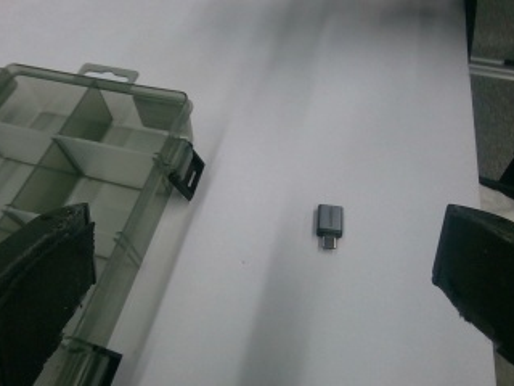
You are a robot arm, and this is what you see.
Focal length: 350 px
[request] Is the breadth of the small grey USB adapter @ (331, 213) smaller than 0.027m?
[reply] yes
